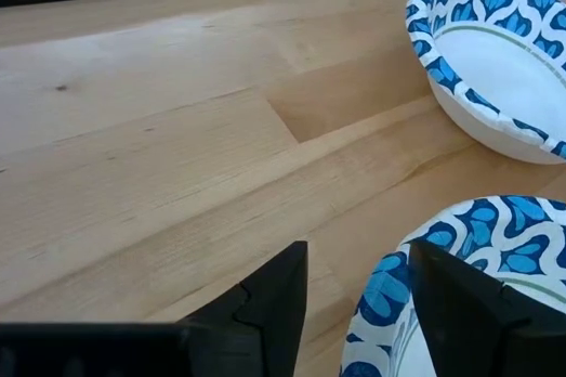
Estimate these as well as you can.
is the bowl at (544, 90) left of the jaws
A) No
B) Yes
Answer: A)
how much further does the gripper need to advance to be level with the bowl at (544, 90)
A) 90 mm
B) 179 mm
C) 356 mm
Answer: B)
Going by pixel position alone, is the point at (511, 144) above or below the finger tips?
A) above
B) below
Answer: A)
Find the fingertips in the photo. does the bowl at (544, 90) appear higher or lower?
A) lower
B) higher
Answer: B)
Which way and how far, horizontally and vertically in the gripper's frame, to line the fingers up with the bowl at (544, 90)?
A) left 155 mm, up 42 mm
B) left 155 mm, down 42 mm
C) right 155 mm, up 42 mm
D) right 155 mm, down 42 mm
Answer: C)
